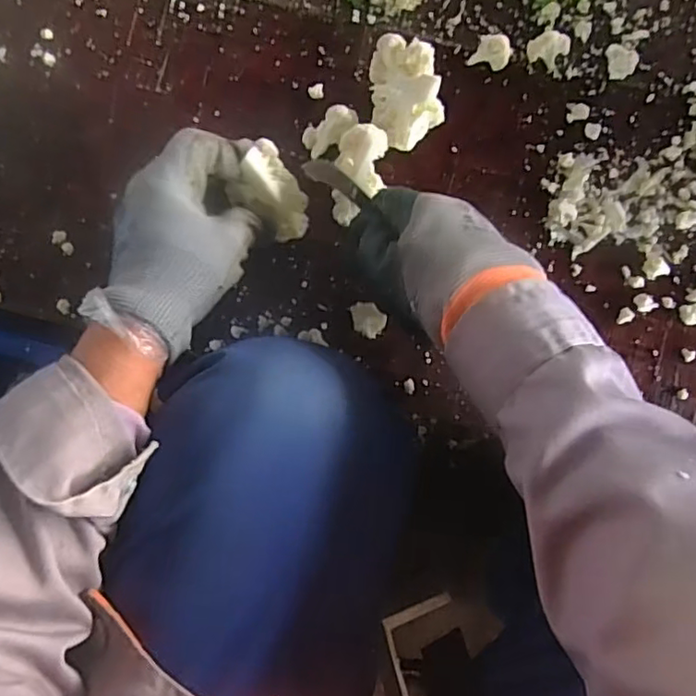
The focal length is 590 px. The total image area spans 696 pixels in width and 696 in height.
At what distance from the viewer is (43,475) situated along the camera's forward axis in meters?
0.276

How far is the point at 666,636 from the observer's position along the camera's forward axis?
0.742ft

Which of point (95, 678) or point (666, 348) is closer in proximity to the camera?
point (95, 678)

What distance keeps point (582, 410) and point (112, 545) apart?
252 mm

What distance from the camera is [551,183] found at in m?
0.406

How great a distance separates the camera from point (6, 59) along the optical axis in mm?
434

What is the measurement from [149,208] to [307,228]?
0.114 metres

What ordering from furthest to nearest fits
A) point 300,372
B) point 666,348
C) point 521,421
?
point 666,348 > point 300,372 > point 521,421

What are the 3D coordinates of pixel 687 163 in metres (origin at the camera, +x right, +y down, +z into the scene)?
(0.232, -0.126, 0.403)

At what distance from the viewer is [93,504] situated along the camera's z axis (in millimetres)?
279

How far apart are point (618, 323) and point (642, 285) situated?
30mm

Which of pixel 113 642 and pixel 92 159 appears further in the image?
pixel 92 159

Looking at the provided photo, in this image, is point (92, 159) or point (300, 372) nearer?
point (300, 372)

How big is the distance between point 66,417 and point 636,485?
26.6 centimetres

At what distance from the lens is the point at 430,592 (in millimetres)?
695

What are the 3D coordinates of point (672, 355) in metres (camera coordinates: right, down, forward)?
(0.222, 0.005, 0.401)

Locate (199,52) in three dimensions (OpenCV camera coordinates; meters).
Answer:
(-0.106, -0.212, 0.426)

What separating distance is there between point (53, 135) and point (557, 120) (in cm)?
35.6

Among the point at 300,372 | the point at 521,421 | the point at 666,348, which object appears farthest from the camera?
the point at 666,348

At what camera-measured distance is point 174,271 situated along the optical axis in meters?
0.324

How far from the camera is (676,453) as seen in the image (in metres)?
0.255

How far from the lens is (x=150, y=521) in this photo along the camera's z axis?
30.9 cm

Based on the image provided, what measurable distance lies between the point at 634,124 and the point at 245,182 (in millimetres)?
271
